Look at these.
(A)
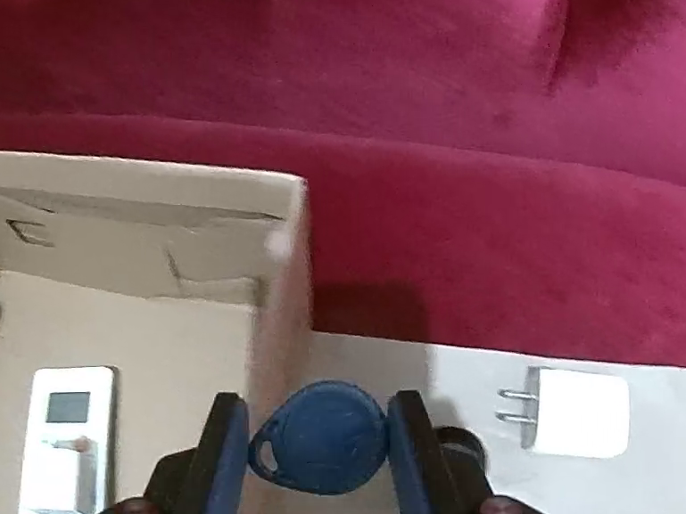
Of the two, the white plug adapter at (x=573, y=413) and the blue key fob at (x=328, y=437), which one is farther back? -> The more distant is the white plug adapter.
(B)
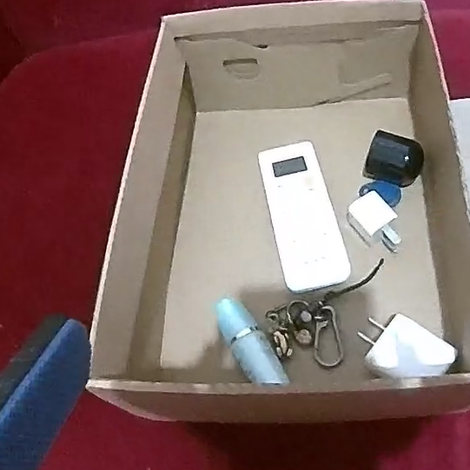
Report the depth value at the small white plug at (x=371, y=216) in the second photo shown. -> 396 mm.
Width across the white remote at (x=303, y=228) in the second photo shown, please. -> Close to 48 mm.
